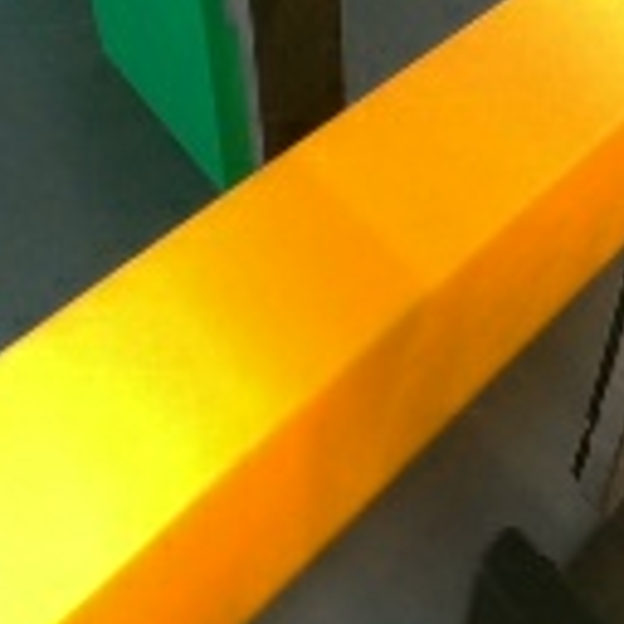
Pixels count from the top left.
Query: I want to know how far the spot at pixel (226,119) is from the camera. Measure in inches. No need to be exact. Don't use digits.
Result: Seven inches.
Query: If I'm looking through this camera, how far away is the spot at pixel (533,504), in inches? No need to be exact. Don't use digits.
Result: Six inches.
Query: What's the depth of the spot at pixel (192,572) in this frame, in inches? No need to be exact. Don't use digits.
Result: Five inches.
